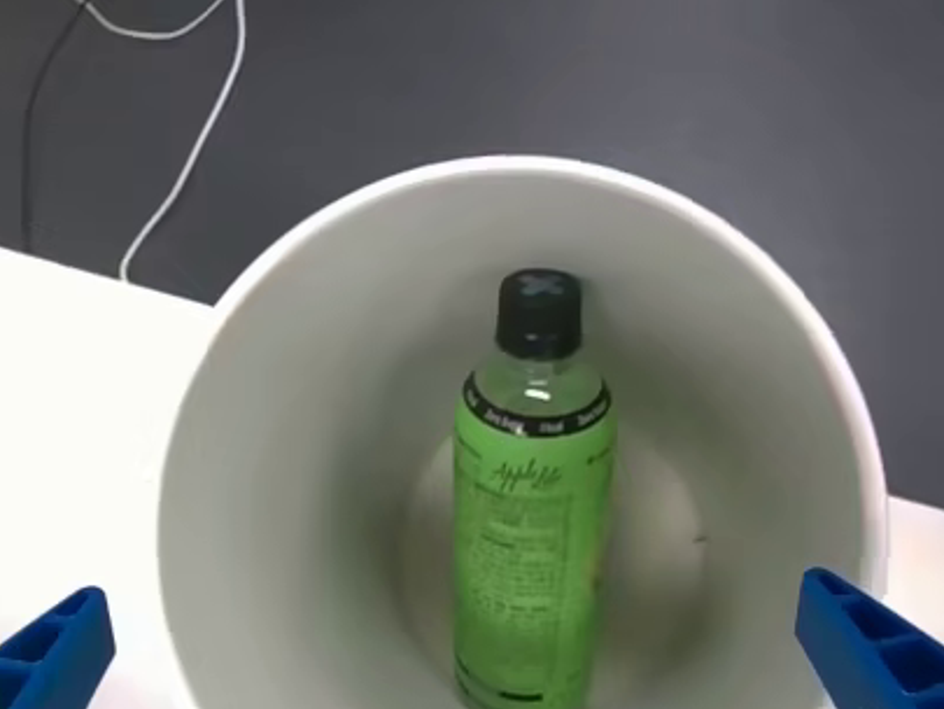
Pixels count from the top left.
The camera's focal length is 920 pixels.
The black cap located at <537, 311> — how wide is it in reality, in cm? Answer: roughly 3.0 centimeters
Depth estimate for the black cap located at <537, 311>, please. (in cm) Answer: 32.0 centimeters or so.
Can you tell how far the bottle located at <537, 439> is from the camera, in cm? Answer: 32.6 centimeters.
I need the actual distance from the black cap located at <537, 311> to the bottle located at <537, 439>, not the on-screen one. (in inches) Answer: Approximately 1.8 inches.
